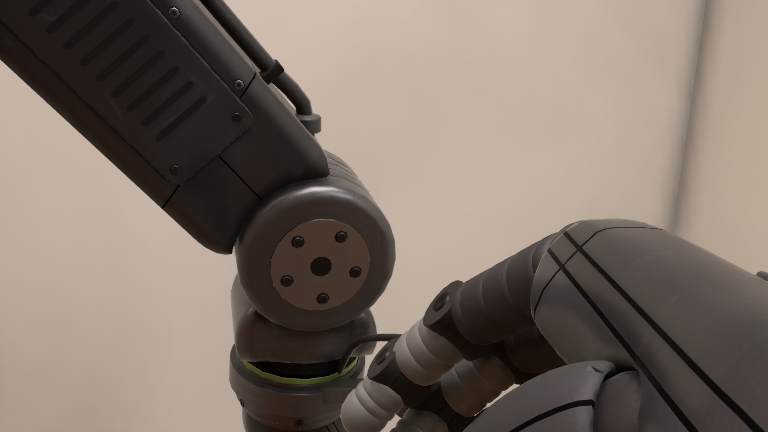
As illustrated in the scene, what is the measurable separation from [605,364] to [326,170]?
194 mm

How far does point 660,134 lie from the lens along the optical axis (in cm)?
92.7

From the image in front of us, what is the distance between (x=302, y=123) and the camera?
262 mm

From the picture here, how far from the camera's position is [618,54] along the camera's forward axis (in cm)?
92.8

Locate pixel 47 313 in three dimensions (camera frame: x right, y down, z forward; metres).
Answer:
(-0.292, 0.085, 0.567)

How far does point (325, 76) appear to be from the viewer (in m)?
0.729

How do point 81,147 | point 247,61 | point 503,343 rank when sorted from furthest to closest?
point 81,147
point 247,61
point 503,343

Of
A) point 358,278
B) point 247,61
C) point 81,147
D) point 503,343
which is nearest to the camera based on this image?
point 503,343

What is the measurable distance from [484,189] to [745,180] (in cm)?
33.3

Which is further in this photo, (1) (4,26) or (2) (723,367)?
(1) (4,26)

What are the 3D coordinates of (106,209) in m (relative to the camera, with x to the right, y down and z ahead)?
(-0.257, -0.006, 0.605)

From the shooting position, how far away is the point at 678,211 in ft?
2.950

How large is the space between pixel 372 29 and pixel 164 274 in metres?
0.369

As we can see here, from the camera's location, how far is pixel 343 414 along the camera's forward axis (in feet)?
0.512

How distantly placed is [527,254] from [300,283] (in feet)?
0.510

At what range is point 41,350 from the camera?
0.560 metres

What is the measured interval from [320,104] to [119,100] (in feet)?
1.624

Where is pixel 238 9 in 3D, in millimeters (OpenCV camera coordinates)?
(-157, -222, 703)

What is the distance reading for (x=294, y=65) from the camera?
71.6cm

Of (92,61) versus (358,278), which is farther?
(358,278)

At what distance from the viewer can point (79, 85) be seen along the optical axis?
0.742 feet

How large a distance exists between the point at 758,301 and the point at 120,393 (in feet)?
1.946

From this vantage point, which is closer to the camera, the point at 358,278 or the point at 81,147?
the point at 358,278
